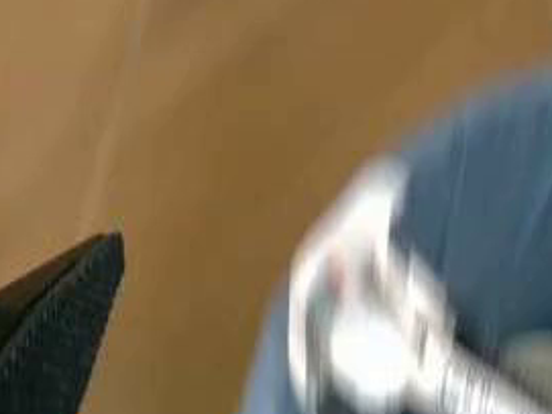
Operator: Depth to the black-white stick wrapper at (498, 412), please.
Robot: 0.179m
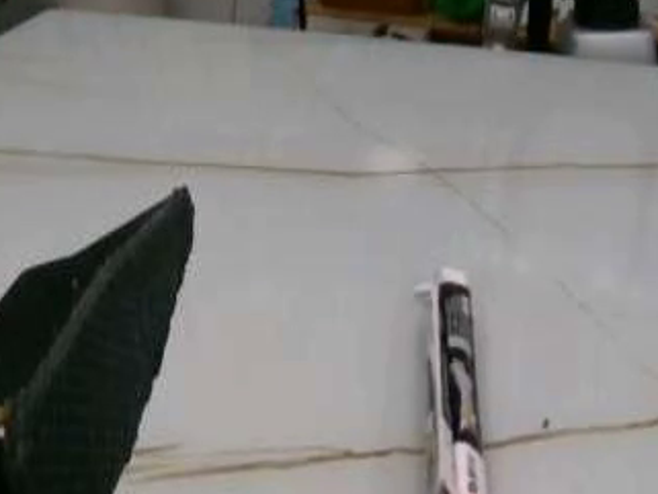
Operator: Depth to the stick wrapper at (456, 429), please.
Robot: 0.386m
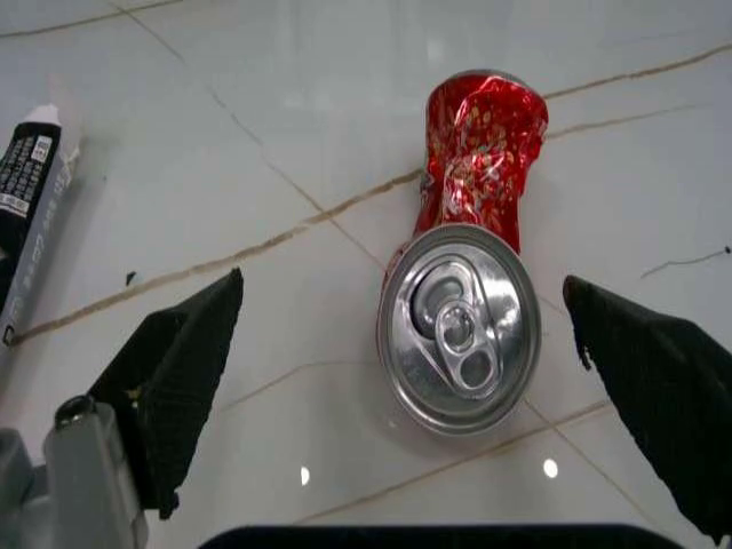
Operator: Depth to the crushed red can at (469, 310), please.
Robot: 0.127m
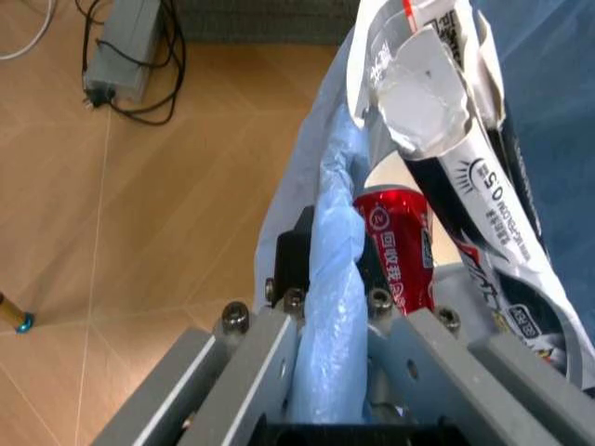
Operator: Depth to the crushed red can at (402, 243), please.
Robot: 0.137m
